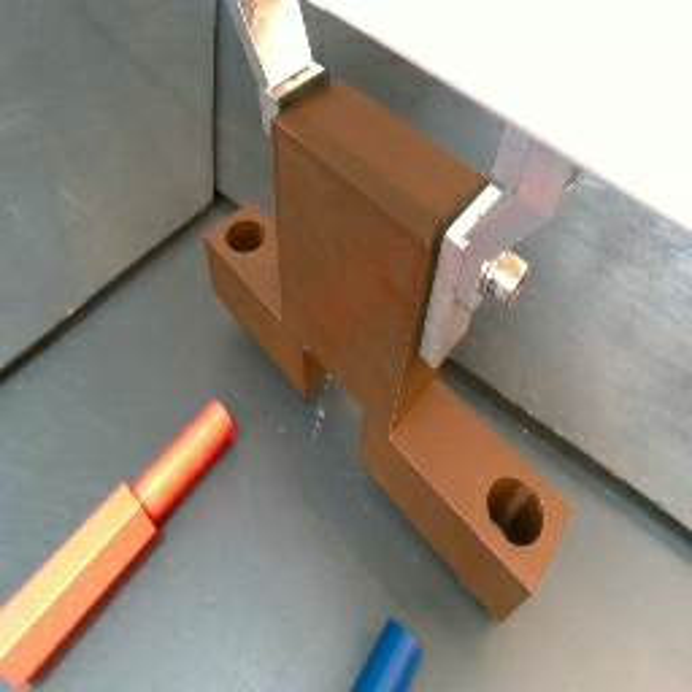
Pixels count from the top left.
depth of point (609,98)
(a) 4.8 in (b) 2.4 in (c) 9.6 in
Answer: (b)
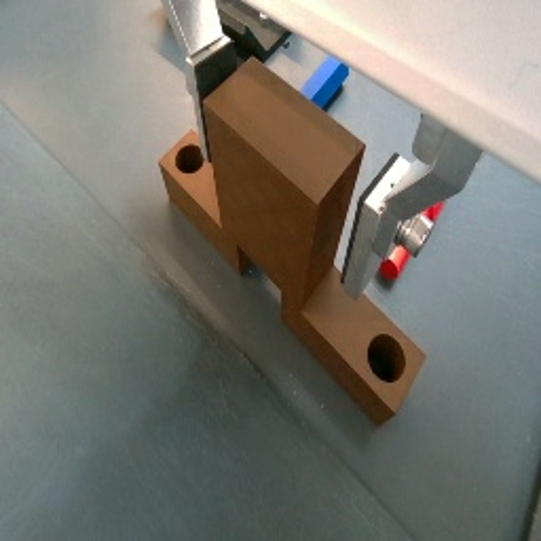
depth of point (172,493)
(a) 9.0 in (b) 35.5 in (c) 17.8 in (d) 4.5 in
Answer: (d)
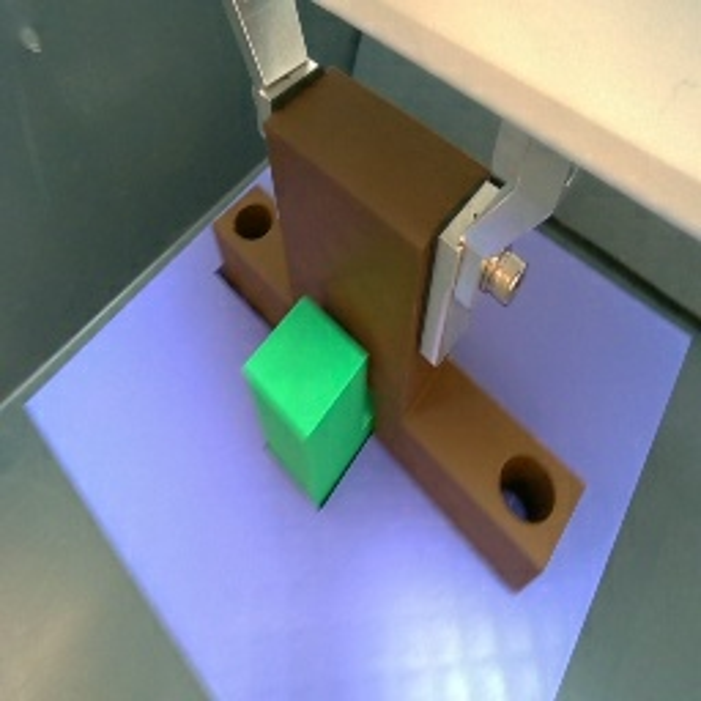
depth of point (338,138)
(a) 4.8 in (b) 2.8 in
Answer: (a)
